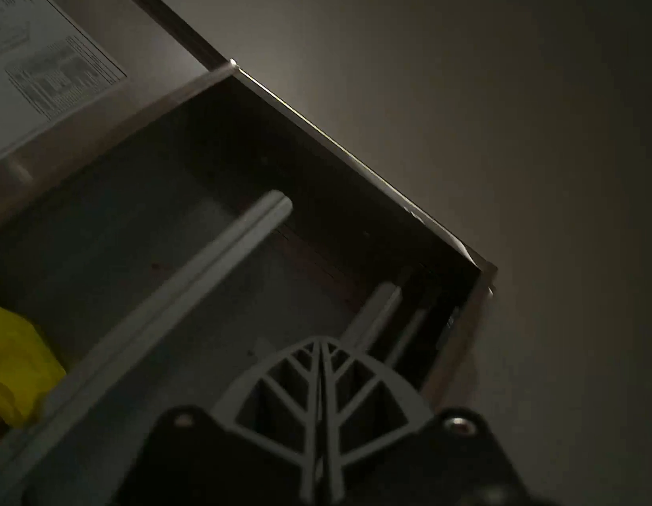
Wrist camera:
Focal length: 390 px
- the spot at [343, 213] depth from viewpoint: 35.4 centimeters.
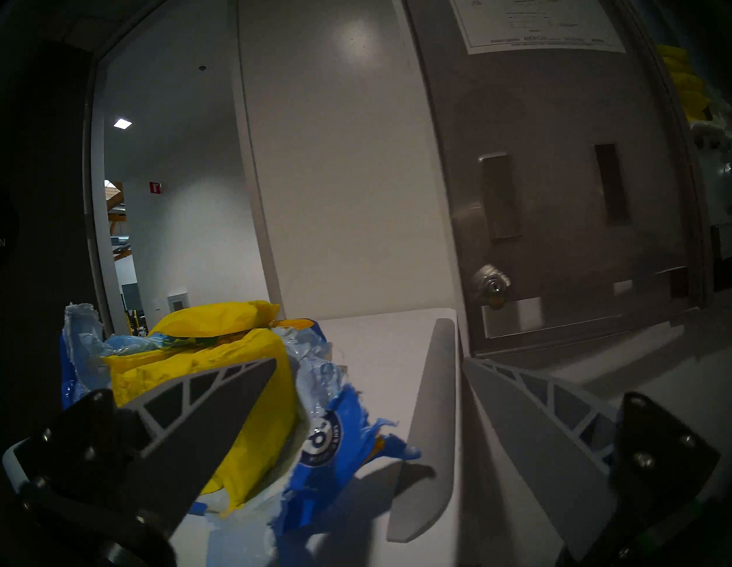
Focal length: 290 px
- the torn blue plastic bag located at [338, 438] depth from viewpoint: 13.5 centimeters.
